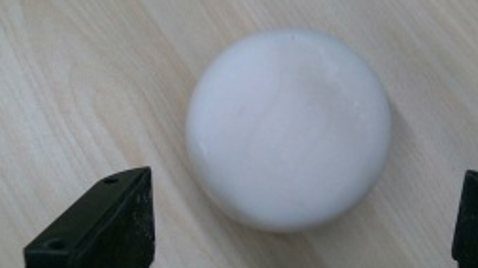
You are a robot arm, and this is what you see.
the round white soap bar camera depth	12.2 cm.
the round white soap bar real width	6.1 cm.
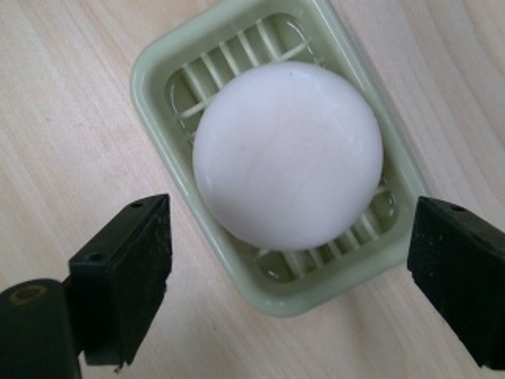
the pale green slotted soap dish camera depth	14.2 cm.
